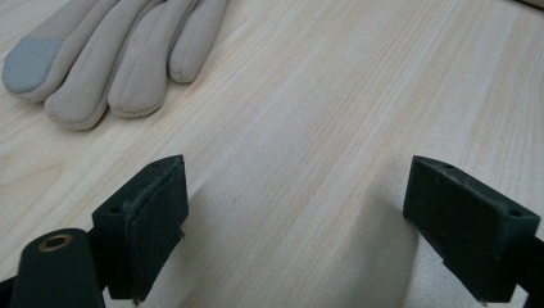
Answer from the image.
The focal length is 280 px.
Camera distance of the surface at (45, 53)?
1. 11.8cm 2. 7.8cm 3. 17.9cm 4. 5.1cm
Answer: 1
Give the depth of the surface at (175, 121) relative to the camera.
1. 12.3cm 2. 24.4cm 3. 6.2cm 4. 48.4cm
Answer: 1
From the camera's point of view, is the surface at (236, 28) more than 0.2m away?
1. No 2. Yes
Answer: 1
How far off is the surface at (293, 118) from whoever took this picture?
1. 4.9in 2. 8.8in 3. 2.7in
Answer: 1
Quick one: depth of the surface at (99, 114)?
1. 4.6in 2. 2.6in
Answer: 1
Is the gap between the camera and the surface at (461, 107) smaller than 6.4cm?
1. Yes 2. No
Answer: 2
